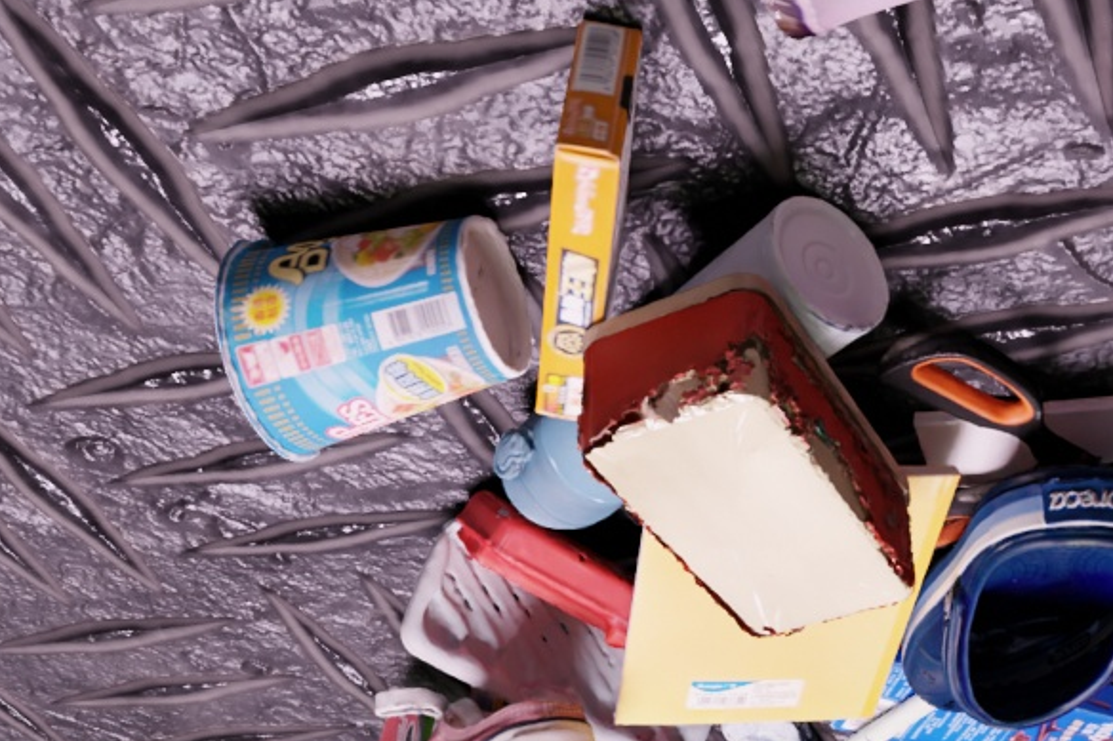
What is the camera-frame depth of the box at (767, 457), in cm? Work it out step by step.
Edge pixels: (637, 309), (848, 616)
Physical size parallel to the image plane ≈ 15.4 cm
Size in pixels = √((848 - 637)² + (616 - 309)²) = 373 px
Focal length ≈ 1750 px
Distance from the camera = focal length × physical size / size in pixels = 1750 × 15.4 / 373 = 72.3 cm
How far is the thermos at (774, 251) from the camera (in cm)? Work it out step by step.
Edge pixels: (526, 517), (865, 233)
Physical size parallel to the image plane ≈ 19.9 cm
Size in pixels = √((865 - 526)² + (517 - 233)²) = 442 px
Distance from the camera = focal length × physical size / size in pixels = 1750 × 19.9 / 442 = 78.8 cm
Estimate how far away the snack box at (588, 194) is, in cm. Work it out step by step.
Edge pixels: (606, 21), (563, 418)
Physical size parallel to the image plane ≈ 16.1 cm
Size in pixels = √((606 - 563)² + (418 - 21)²) = 399 px
Distance from the camera = focal length × physical size / size in pixels = 1750 × 16.1 / 399 = 70.6 cm
